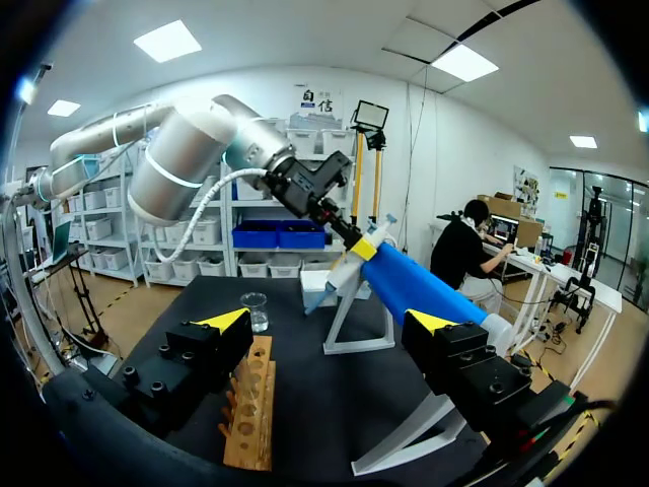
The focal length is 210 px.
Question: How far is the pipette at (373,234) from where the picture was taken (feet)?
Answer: 1.1

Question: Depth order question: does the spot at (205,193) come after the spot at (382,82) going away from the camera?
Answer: no

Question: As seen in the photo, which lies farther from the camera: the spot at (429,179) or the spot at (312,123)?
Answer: spot at (429,179)

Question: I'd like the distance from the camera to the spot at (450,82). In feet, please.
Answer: 6.2

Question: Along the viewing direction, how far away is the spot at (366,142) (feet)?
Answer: 7.3

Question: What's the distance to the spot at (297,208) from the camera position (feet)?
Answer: 1.0

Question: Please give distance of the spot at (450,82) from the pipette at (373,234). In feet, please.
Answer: 9.7

